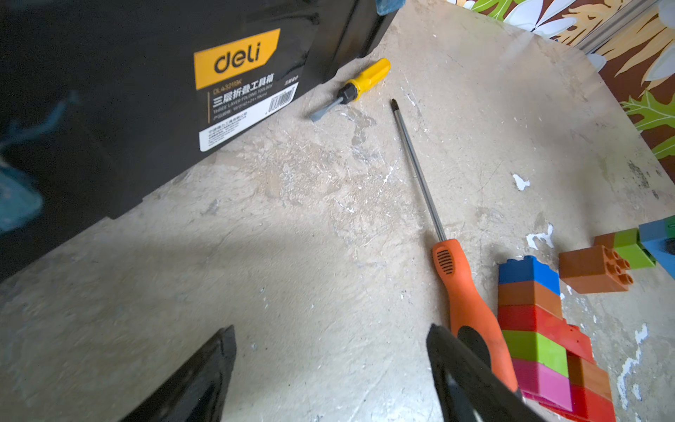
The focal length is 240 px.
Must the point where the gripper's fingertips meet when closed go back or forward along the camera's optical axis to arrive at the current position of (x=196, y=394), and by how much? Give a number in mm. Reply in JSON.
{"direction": "back", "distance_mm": 26}

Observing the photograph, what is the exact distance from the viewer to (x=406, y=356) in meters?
0.167

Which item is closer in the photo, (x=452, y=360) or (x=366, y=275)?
(x=452, y=360)

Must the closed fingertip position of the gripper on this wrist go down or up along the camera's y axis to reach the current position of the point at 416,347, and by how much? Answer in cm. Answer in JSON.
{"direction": "down", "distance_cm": 4.5}

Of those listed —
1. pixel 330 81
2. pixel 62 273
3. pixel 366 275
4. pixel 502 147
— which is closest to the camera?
pixel 62 273

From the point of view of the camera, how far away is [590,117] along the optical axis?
0.466 metres

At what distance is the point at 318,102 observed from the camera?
219mm

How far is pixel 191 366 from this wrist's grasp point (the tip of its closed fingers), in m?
0.050

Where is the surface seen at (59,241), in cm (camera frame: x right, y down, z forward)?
(-13.4, 1.6, 11.5)

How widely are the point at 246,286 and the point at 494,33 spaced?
0.570m

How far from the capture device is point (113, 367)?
0.113 m

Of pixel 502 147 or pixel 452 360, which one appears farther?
pixel 502 147

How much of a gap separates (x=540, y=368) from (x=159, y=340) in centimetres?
24.4

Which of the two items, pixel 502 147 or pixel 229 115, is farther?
pixel 502 147

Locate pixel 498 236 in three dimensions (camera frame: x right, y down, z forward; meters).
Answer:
(0.170, 0.029, 0.246)

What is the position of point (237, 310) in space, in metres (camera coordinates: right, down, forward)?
(-0.058, 0.057, 0.140)

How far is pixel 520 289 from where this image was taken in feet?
0.662

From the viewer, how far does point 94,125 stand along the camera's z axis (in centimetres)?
8.0

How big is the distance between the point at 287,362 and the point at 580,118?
2.063ft

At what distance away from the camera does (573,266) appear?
0.833 ft

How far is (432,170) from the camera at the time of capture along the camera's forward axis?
0.244 metres

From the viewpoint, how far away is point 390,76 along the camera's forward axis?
273mm

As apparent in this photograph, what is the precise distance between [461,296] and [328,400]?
0.115 meters

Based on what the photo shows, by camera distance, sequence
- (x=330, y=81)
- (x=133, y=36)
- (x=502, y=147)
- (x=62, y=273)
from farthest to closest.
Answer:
(x=502, y=147)
(x=330, y=81)
(x=62, y=273)
(x=133, y=36)

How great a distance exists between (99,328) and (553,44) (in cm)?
85.9

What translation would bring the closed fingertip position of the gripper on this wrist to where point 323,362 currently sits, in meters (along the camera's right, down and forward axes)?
(-0.007, 0.040, 0.052)

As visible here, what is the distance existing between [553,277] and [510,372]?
10.2cm
